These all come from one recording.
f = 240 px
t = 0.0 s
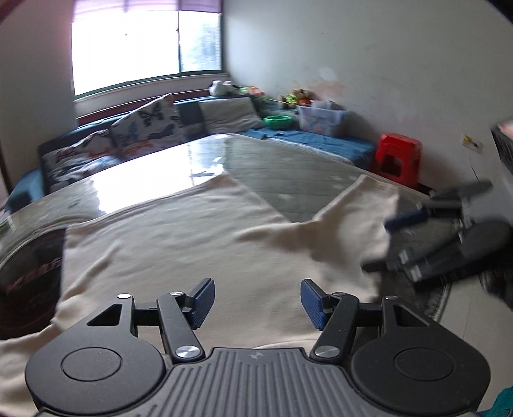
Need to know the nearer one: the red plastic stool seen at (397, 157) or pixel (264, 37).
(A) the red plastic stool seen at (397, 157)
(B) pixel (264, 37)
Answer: A
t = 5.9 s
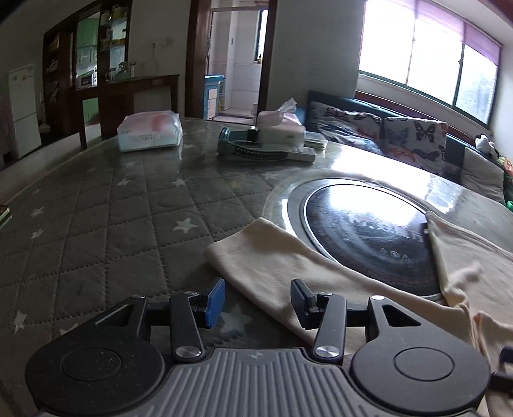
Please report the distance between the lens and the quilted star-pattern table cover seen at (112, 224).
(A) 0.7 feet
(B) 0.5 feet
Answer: A
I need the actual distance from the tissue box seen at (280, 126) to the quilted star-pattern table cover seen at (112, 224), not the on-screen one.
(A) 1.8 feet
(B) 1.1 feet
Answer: B
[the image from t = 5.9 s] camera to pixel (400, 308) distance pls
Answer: 0.3 feet.
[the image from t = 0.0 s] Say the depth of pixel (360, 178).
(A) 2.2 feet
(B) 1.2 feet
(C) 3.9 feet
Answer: B
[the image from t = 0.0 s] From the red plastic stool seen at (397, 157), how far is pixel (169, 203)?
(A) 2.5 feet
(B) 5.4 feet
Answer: B
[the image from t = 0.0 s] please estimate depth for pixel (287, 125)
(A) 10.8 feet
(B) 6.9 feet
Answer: B
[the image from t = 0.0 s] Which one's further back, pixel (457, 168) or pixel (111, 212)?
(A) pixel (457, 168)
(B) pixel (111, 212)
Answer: A
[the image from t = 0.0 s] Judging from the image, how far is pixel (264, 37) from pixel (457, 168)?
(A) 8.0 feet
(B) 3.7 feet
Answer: A
